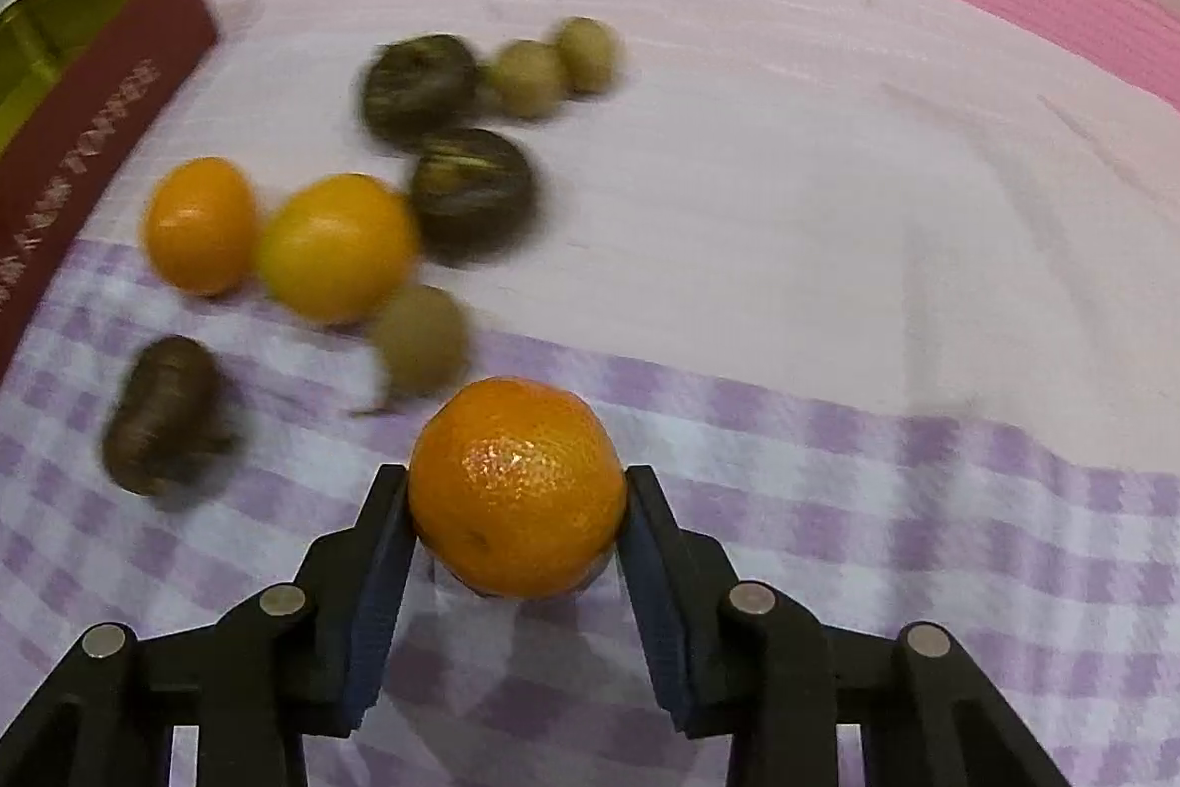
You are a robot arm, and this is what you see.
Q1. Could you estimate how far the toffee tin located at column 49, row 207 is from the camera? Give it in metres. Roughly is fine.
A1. 0.18 m

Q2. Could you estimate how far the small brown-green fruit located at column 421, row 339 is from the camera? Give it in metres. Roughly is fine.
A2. 0.13 m

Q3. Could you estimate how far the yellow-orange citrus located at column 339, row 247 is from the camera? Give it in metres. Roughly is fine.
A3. 0.14 m

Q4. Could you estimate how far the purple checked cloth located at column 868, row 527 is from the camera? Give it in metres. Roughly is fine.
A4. 0.12 m

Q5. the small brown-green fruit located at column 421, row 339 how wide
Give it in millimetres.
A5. 21 mm

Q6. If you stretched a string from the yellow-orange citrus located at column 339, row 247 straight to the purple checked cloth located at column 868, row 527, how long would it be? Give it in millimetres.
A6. 139 mm

